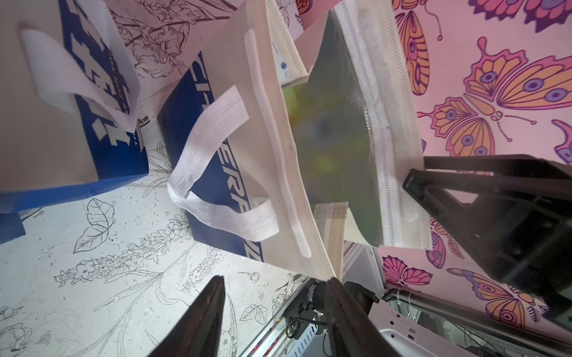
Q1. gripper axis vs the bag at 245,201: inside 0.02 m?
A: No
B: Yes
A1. A

